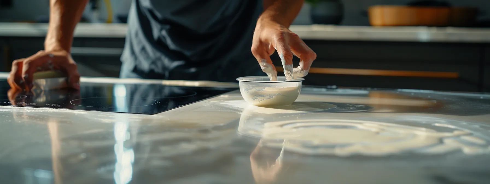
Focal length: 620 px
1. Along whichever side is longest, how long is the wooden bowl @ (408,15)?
0.26 meters.
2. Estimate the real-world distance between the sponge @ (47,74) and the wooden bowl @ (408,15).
1.23 meters.
